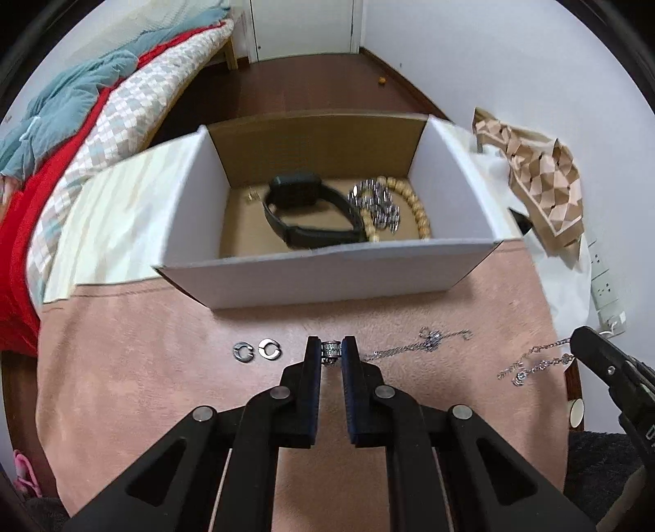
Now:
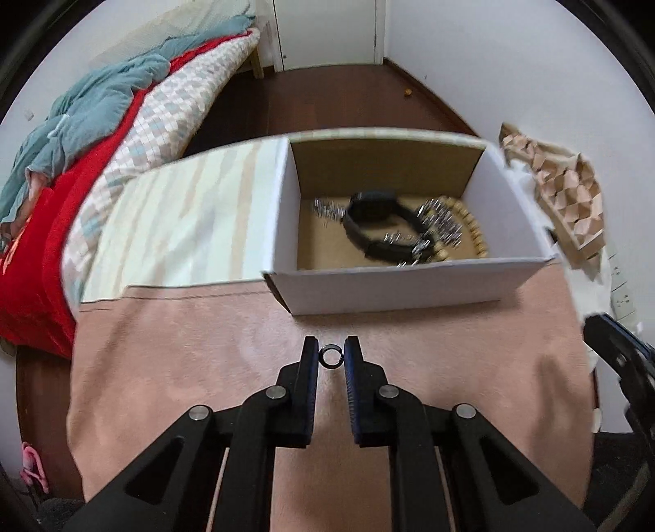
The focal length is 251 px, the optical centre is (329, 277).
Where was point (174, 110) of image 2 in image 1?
[135, 106]
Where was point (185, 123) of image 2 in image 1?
[144, 118]
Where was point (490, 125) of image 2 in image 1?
[463, 111]
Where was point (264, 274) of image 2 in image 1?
[156, 269]
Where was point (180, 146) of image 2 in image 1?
[139, 142]
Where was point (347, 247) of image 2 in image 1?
[269, 236]
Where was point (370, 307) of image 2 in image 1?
[284, 300]
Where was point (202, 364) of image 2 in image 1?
[134, 359]
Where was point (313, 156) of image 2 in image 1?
[233, 142]
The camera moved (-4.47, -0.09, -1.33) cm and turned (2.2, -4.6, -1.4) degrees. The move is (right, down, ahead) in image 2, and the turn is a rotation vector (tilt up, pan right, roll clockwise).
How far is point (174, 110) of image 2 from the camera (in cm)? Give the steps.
In image 1: (135, 106)
Lens distortion: too large to triangulate
Estimated depth ≈ 38.6 cm
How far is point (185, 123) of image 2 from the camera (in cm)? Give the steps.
In image 1: (144, 118)
Lens distortion: too large to triangulate
Estimated depth ≈ 39.5 cm
